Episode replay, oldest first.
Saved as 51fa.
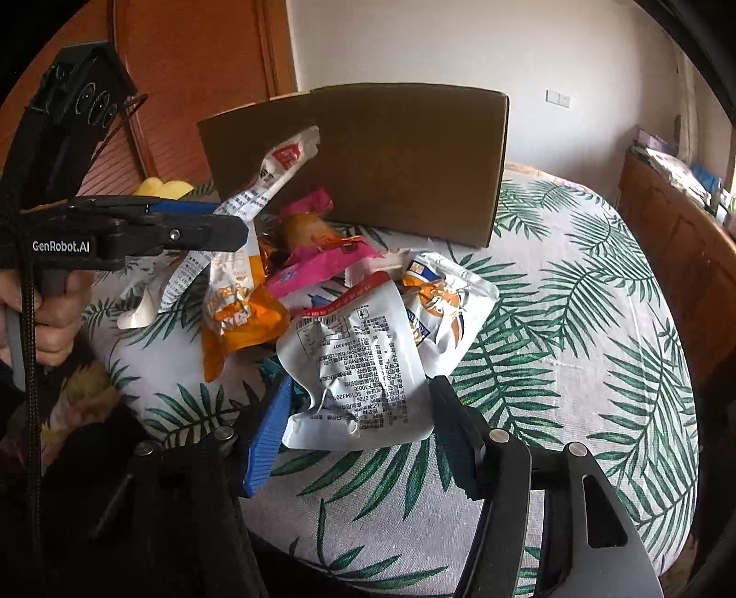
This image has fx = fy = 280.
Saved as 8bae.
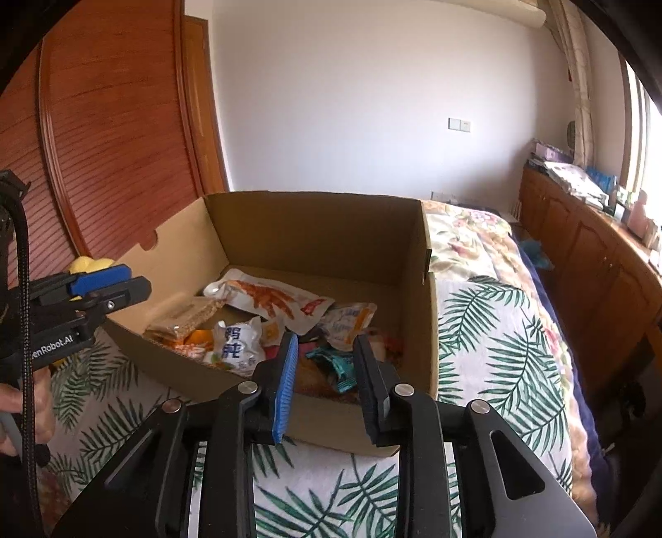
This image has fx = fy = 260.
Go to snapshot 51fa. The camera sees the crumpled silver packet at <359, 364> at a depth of 10.9 cm.
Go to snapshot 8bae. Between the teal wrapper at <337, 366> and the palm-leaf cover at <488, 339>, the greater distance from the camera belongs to the palm-leaf cover.
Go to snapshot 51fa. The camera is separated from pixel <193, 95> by 66.9 cm.
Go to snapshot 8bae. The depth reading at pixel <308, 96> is 157.6 cm.
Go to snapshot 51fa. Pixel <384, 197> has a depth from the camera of 21.7 cm.
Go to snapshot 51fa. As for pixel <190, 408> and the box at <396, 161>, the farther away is the box at <396, 161>.
